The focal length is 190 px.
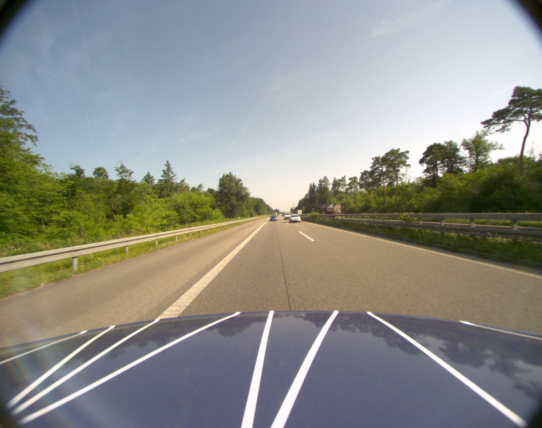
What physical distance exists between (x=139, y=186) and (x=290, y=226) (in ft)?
183

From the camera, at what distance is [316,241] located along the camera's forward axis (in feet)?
36.6

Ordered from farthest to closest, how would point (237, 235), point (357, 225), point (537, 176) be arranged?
point (537, 176) > point (357, 225) > point (237, 235)

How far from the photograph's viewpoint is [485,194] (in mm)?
29151

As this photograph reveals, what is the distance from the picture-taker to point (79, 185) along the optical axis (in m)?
36.6

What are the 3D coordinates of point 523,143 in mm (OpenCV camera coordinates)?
(39423, -11425, 29841)

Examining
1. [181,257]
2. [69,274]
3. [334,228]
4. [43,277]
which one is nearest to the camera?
[43,277]

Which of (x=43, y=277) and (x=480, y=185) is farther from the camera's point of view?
(x=480, y=185)

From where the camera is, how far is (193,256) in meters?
8.02

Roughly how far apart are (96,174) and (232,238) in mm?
57631

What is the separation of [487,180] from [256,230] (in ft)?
122

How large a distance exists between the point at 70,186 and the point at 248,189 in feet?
148

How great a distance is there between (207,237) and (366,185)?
73722 mm

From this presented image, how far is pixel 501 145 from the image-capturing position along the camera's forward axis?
43.6m

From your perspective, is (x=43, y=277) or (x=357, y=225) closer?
(x=43, y=277)

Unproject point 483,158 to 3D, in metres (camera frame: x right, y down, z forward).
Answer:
(52.06, -14.16, 46.93)

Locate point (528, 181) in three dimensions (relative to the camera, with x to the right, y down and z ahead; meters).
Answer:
(32.53, -4.35, 24.19)

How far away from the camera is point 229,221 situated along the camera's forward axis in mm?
28810

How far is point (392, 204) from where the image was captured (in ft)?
183

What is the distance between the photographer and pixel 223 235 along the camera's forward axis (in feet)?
52.8

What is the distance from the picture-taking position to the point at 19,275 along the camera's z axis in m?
4.40

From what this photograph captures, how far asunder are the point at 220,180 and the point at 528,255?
73.3 meters

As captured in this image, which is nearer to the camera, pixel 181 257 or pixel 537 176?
pixel 181 257
